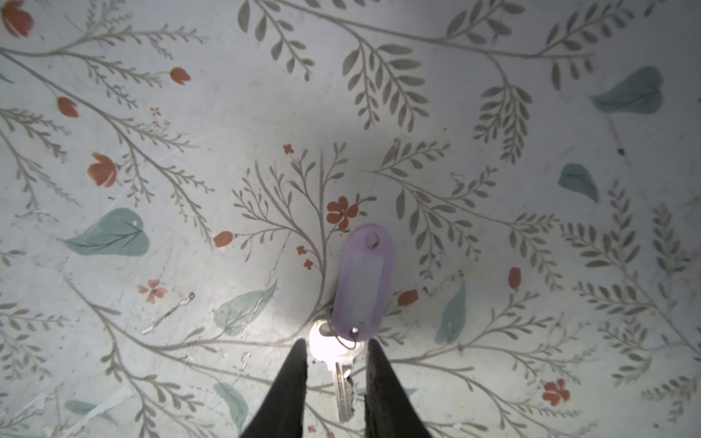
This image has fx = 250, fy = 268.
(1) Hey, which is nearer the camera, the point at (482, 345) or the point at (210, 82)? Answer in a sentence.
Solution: I'd say the point at (210, 82).
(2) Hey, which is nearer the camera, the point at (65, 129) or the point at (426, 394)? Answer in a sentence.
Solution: I'd say the point at (65, 129).
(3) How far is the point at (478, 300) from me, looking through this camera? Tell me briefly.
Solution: Approximately 11.4 centimeters.
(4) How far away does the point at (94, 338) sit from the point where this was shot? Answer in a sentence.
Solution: I'd say 10.8 centimeters.
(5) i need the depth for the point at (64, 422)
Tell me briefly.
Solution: Roughly 11.3 centimeters.
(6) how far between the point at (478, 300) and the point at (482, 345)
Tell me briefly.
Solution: Straight line: 2.2 centimeters.
